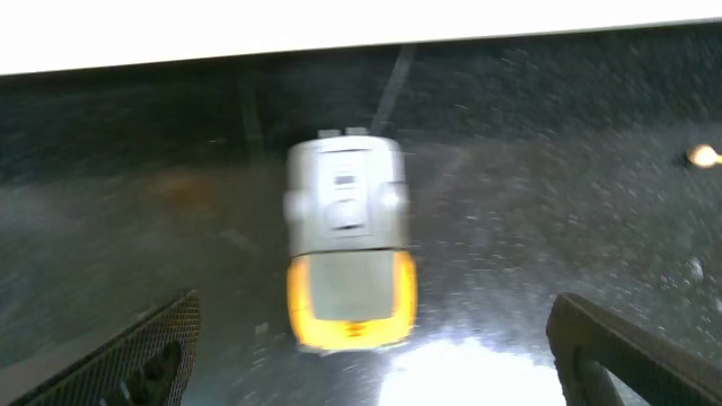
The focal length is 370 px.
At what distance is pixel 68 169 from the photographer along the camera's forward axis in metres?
0.232

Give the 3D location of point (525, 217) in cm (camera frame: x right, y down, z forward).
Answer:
(10.6, 0.8, 22.5)

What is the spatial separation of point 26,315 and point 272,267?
14.6 cm

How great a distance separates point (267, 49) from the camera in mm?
146

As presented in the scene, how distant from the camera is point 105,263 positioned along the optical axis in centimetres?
21.9

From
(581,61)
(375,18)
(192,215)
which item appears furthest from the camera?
(581,61)

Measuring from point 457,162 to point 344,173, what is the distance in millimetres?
105

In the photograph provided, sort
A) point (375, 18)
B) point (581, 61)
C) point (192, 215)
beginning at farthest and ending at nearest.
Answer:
point (581, 61) → point (192, 215) → point (375, 18)

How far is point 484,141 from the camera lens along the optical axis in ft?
0.774

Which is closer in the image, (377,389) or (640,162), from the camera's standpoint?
(377,389)

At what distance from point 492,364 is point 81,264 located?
0.818ft

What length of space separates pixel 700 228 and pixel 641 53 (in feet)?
0.402

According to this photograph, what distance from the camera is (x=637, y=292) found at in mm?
215

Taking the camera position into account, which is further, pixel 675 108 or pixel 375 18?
pixel 675 108

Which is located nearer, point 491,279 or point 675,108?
point 491,279

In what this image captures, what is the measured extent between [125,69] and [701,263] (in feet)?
1.266

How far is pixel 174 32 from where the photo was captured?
0.140 m

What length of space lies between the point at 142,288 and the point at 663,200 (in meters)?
0.324

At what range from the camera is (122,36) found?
140mm

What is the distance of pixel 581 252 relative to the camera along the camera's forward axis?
0.220 metres

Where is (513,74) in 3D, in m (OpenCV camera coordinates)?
(0.109, -0.087, 0.246)

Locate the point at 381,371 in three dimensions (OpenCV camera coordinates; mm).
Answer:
(16, 95, 206)

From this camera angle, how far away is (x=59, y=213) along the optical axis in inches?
8.88
